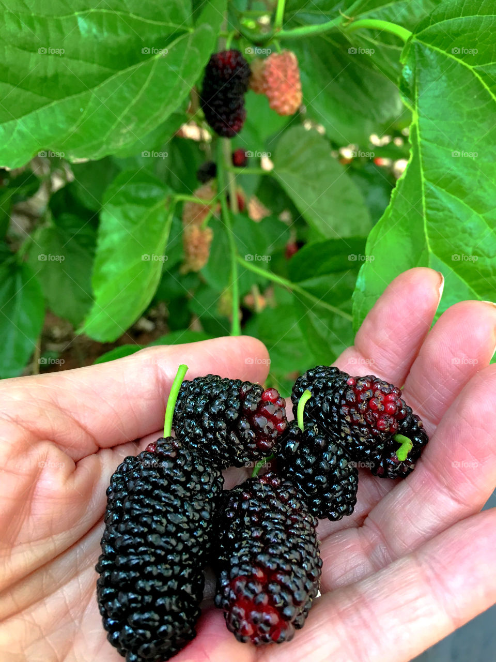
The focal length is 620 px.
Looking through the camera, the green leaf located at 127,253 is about 27 cm away.
